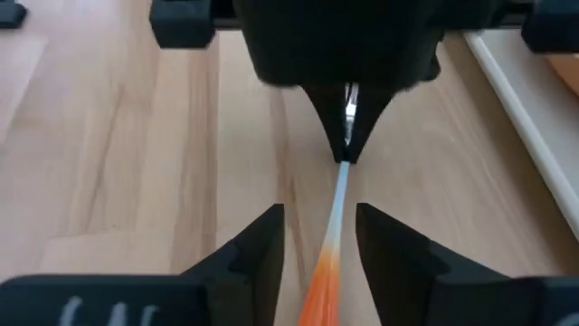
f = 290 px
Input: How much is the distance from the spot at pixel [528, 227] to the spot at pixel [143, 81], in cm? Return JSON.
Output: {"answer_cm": 26.8}
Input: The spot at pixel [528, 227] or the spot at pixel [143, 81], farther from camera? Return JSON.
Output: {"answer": "spot at pixel [143, 81]"}
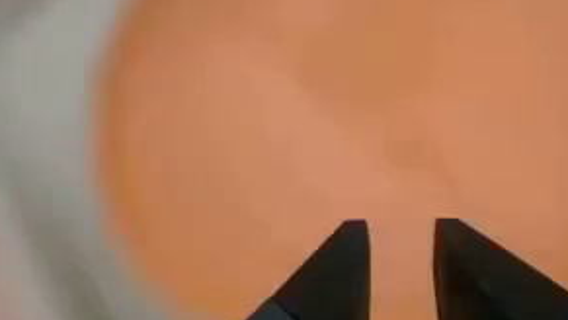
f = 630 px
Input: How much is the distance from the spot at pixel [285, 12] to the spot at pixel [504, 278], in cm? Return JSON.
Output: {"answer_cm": 19.0}
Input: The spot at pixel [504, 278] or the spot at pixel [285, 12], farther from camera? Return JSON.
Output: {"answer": "spot at pixel [285, 12]"}
